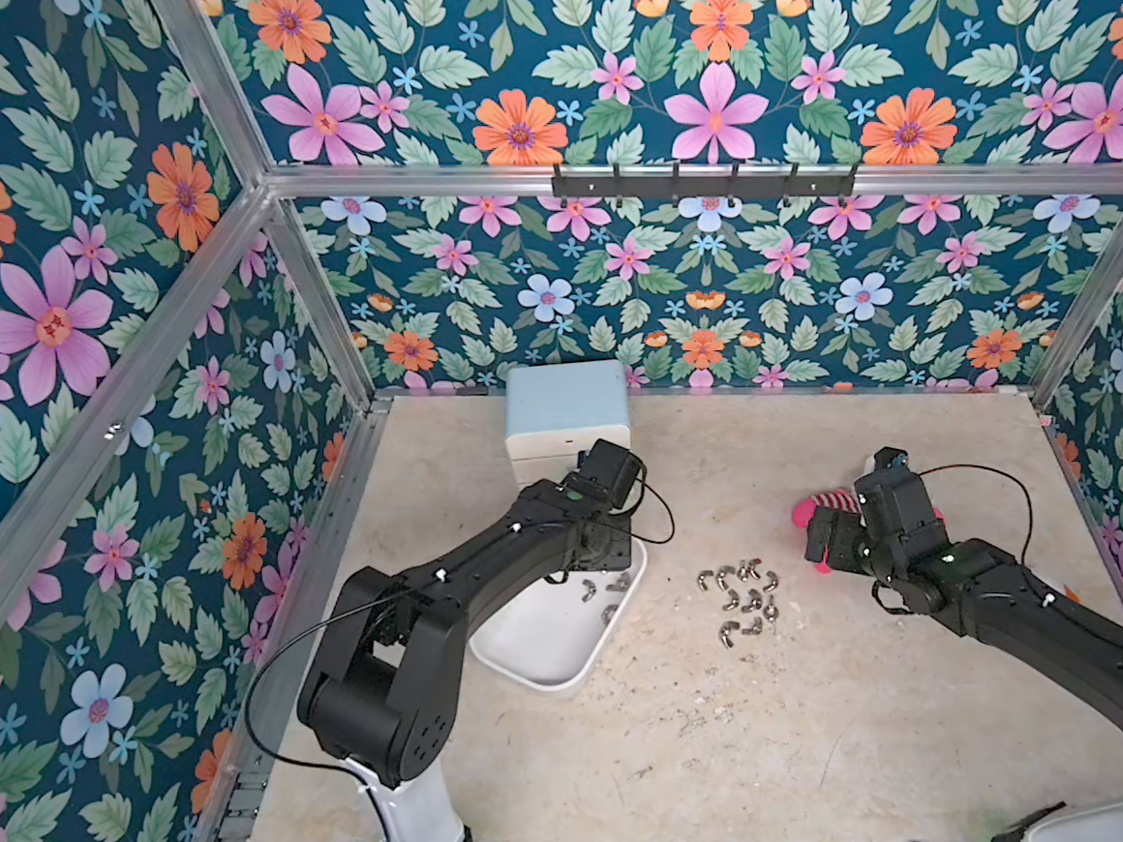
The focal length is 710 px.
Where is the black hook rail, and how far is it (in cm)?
(796, 183), 93.4 cm
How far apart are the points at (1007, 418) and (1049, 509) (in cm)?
17.6
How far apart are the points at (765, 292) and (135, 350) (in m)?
0.815
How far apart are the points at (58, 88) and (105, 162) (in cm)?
7.1
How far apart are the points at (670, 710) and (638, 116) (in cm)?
74.8
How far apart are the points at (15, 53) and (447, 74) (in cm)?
40.3
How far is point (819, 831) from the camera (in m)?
0.800
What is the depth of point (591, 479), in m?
0.751
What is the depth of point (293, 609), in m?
1.028
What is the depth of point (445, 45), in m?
0.834
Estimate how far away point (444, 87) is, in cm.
86.4
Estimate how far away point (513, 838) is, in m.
0.807
